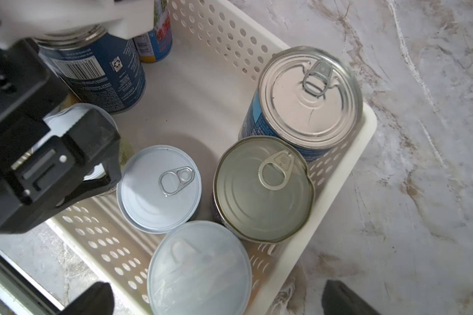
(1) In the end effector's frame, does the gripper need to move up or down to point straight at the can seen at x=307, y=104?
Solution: Up
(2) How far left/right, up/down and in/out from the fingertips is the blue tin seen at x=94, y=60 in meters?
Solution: Left 0.113 m / up 0.077 m / forward 0.153 m
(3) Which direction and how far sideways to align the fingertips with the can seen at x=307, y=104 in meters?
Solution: Right 0.070 m
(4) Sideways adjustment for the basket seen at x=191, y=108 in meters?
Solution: Left 0.038 m
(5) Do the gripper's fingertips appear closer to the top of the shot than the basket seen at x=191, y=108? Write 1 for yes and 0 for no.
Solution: 0
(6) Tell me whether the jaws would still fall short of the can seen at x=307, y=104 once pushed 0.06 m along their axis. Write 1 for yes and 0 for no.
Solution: 1
